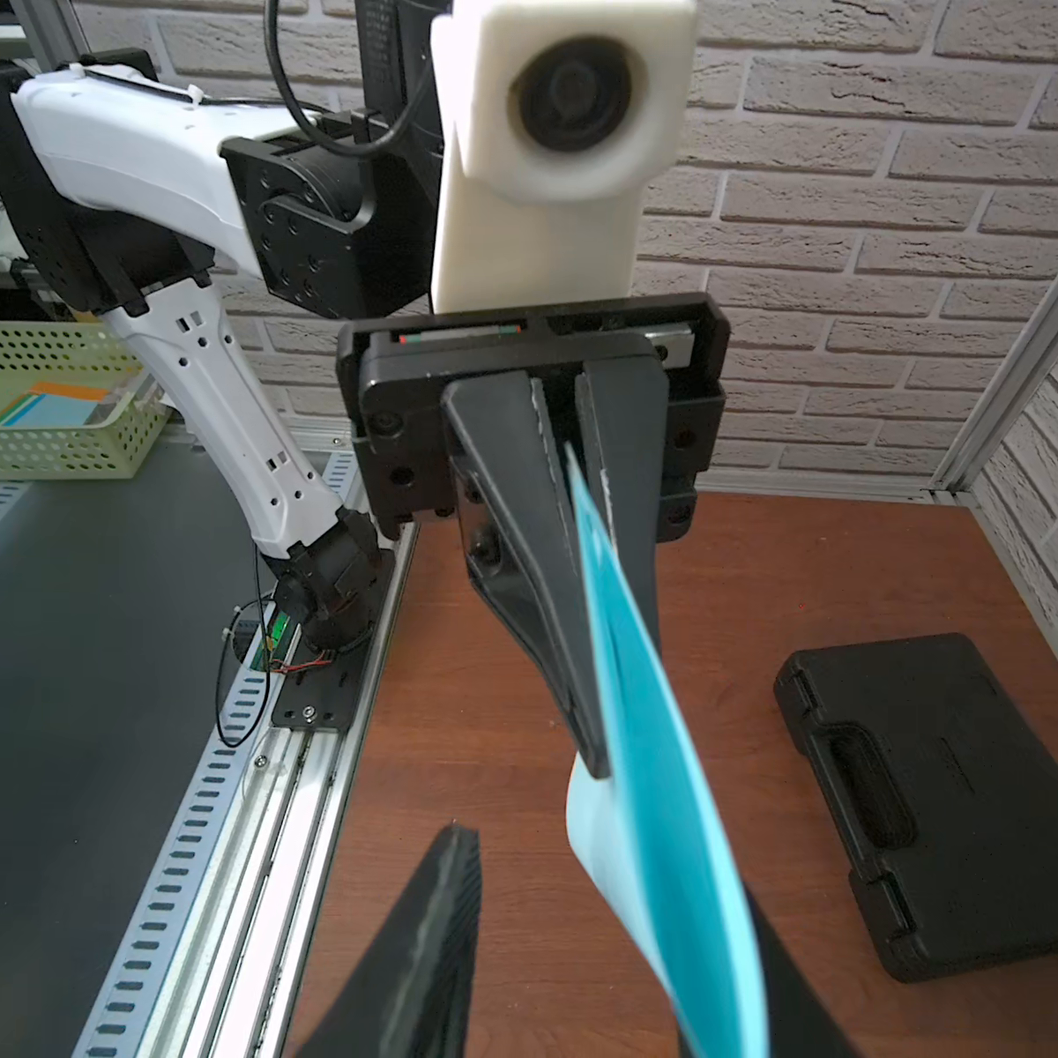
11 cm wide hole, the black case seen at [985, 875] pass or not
nope
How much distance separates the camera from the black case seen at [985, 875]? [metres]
About 0.427 m from the camera.
